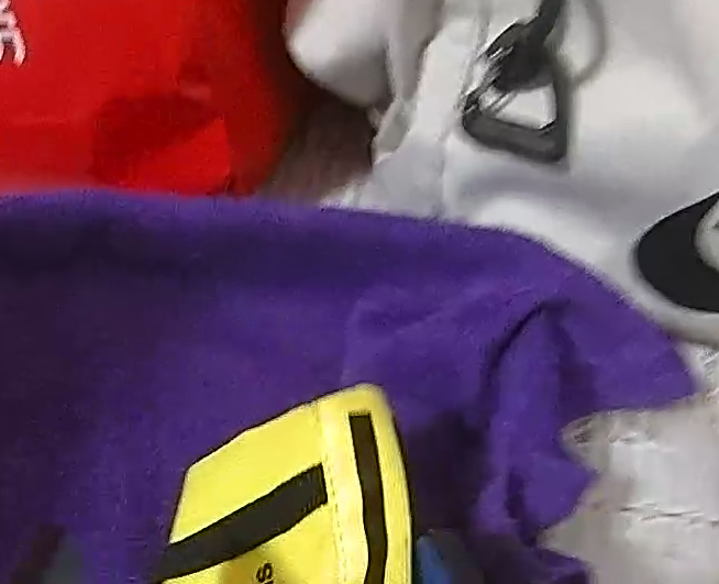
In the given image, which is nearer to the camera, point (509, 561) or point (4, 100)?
point (509, 561)

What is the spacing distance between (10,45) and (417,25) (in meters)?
0.139

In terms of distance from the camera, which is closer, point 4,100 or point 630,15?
point 630,15

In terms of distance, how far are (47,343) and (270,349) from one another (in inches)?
3.14

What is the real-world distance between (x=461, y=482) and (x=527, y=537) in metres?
0.027

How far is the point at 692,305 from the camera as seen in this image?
19.9 cm

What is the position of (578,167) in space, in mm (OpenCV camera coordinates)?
(63, -36, 185)

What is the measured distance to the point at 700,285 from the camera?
193mm

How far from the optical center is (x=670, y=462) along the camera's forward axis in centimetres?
19.5

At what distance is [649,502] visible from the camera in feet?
0.612

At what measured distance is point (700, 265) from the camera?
18.8cm

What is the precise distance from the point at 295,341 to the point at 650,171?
120 millimetres

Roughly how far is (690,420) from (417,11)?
15.7cm

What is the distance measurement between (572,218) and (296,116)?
0.435 ft

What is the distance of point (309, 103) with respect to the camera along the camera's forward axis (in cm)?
29.0

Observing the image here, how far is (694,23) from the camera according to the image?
0.153 meters

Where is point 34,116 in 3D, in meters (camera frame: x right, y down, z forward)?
(-0.119, -0.069, 0.228)

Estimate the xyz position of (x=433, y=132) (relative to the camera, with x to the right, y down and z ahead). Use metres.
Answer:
(0.024, -0.049, 0.206)

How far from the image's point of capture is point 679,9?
153 millimetres

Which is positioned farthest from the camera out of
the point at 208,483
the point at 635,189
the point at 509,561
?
the point at 635,189

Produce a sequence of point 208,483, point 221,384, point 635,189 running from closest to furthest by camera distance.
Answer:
point 208,483, point 635,189, point 221,384

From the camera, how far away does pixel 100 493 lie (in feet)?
0.591

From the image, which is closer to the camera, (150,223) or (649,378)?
(649,378)
